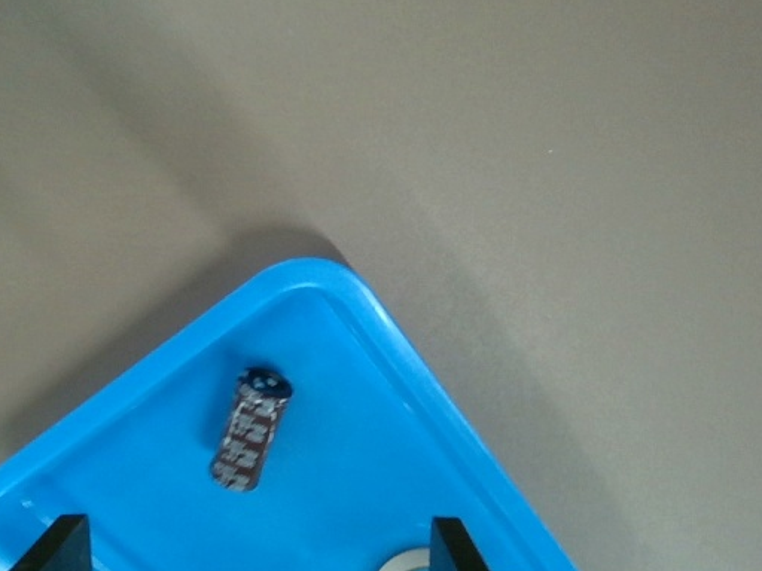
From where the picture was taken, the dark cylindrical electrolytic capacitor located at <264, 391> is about 28.6 centimeters away.
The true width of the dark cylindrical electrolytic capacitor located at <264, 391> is 2.4 centimeters.
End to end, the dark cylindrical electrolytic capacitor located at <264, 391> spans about 6.6 centimeters.
